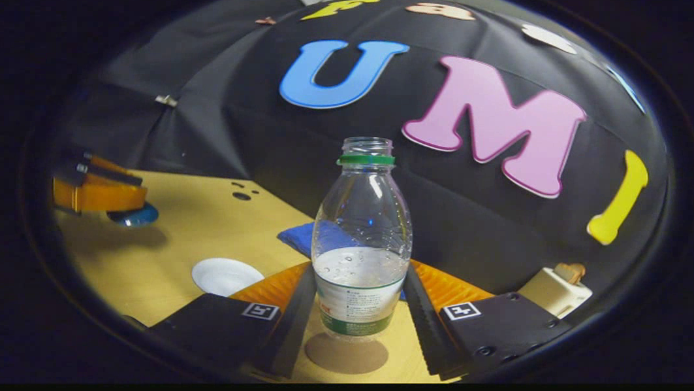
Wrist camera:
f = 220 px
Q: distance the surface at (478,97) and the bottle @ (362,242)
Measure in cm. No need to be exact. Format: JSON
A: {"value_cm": 54}
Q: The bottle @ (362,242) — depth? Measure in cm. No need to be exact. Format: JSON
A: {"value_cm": 11}
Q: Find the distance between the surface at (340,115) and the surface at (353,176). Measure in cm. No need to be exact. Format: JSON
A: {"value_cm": 53}
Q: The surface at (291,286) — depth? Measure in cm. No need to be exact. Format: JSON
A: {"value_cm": 11}
